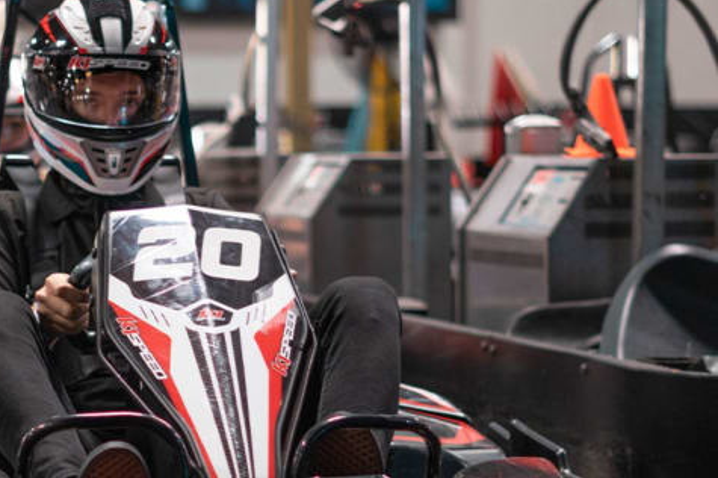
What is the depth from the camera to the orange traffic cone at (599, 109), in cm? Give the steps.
Edge pixels: (600, 72), (600, 155)
Real span across the line of sight ≈ 28.3 cm
Span in the image = 155 - 72 = 83 px
Focal length ≈ 1920 px
Depth = focal length × real span / span in the image = 1920 × 28.3 / 83 = 654.7 cm
